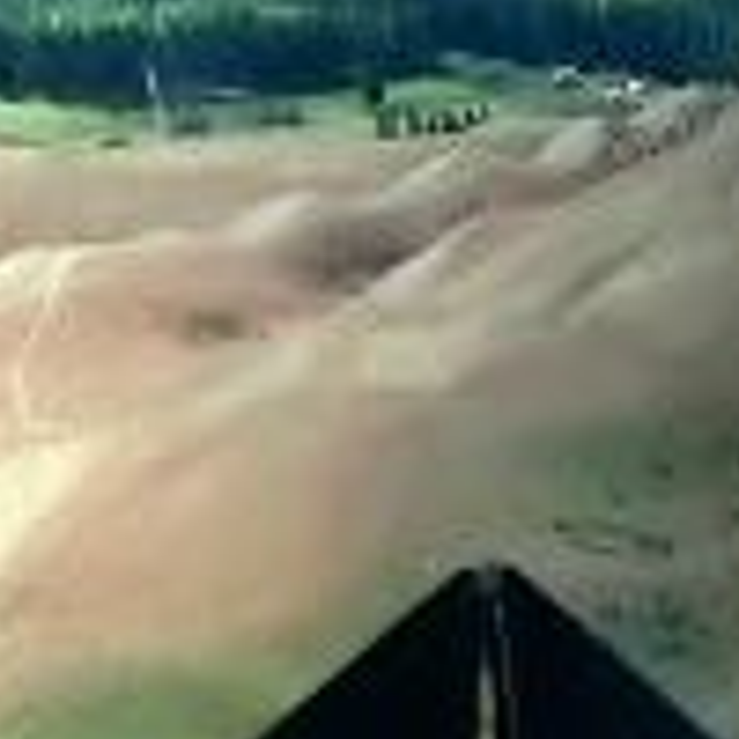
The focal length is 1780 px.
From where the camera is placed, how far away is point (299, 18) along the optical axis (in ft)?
1.30

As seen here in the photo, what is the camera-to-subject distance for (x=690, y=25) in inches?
17.99

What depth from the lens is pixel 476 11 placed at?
42.2 cm

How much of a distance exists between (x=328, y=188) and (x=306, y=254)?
0.02 metres

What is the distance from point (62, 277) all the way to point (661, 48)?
17.6cm

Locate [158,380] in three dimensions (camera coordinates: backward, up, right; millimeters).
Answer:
(-366, -2, -43)

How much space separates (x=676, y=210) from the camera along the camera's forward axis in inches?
17.35

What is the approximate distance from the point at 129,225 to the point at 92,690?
95 mm

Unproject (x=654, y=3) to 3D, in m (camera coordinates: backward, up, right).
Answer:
(-0.451, 0.094, 0.073)

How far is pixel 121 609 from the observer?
346mm

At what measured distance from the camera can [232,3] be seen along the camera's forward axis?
15.30 inches

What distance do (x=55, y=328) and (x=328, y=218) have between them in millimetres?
70

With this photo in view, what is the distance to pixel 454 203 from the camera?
41.2 centimetres

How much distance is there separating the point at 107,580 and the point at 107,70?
0.11 m

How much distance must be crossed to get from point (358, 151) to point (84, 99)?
2.56 inches

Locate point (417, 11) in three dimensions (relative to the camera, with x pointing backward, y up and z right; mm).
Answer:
(-414, 84, 11)

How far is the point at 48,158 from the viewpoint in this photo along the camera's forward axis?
1.183 ft

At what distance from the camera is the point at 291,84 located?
15.52 inches
